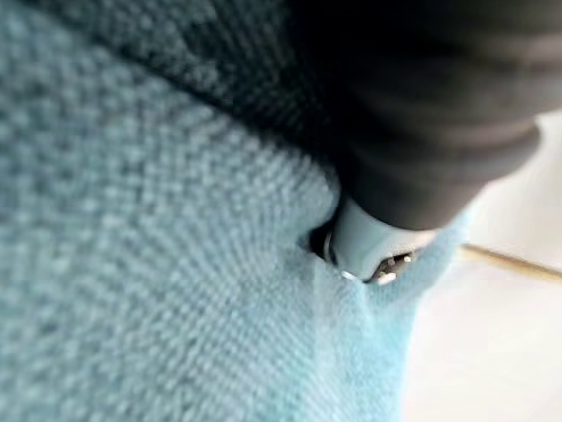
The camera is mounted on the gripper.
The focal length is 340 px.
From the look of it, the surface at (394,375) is 12.9 centimetres from the camera.
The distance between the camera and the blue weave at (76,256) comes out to 5.9 centimetres.
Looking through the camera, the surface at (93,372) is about 6.4 centimetres away.
